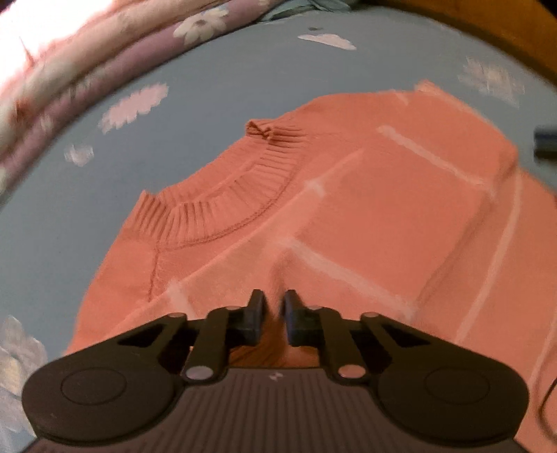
how far away is the surface at (68, 259) from the camera in this shot
(in inches) Answer in a sentence.
The distance between the lens and the surface at (68, 259) is 8.5 inches.
Between the surface at (297, 109) and the surface at (342, 217), what's closest to the camera? Answer in a sentence.
In the depth comparison of the surface at (297, 109) and the surface at (342, 217), the closer one is the surface at (342, 217).
Quick one: depth of the surface at (241, 144)? (in inches) Answer in a sentence.
Looking through the camera, the surface at (241, 144) is about 9.3 inches away.
Give me the range from the camera to the surface at (308, 186). (in inches) Answer in a sentence.
Relative to the camera, the surface at (308, 186) sits at a depth of 7.6 inches.
